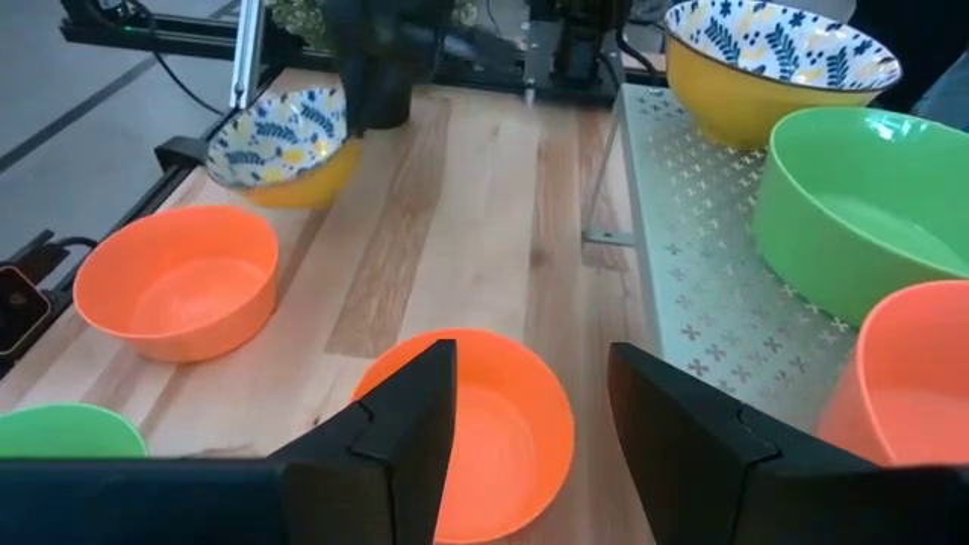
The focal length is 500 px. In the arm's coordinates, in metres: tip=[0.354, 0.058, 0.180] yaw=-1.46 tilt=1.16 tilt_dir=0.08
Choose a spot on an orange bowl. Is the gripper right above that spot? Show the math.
Orange bowl: pixel (471, 409)
Spot straight below the gripper: below the picture
Offset right in the picture ≈ -0.005 m
Offset up in the picture ≈ 0.097 m
Picture right, in the arm's axes = (cos(yaw), sin(yaw)) = (cos(-1.46), sin(-1.46)) = (0.111, -0.994)
Picture up, in the arm's axes = (-sin(yaw), cos(yaw)) = (0.994, 0.111)
Move = offset right × picture right + offset up × picture up = -0.005 × (0.111, -0.994) + 0.097 × (0.994, 0.111) = (0.096, 0.016) m
New position = tip + move = (0.354, 0.058) + (0.096, 0.016) = (0.450, 0.074) m
Length of the move = √(0.096² + 0.016²) = 0.097 m
Lined up (within 0.02 m)? 0.097 ≥ 0.02, so no
